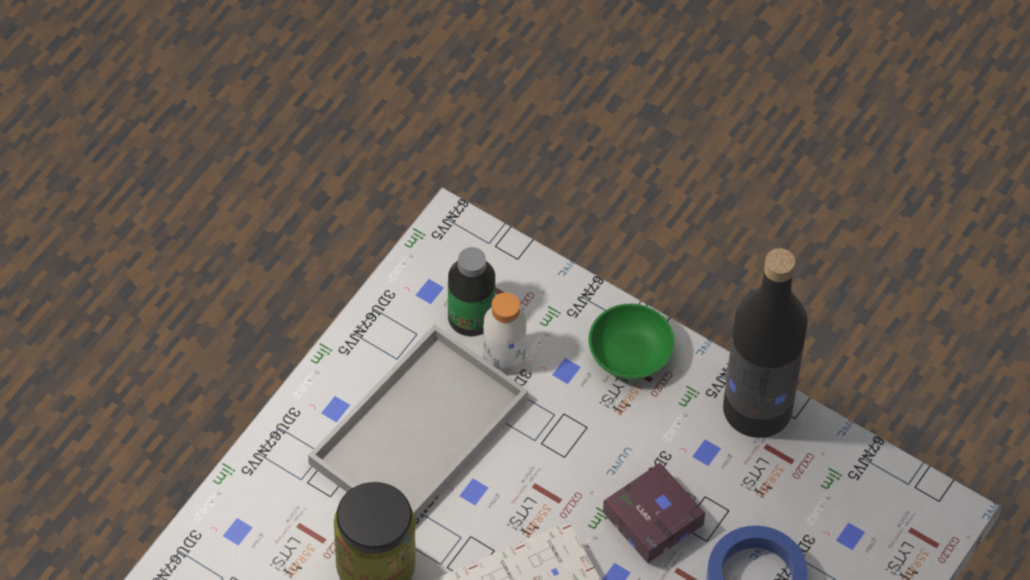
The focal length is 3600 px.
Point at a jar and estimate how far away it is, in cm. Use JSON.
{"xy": [374, 533], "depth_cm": 369.5}
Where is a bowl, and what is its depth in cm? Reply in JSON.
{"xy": [631, 341], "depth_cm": 394.6}
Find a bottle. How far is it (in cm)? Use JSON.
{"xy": [470, 291], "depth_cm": 387.6}
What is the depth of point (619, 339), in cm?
394.7
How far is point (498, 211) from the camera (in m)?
4.982
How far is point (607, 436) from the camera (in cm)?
388.8
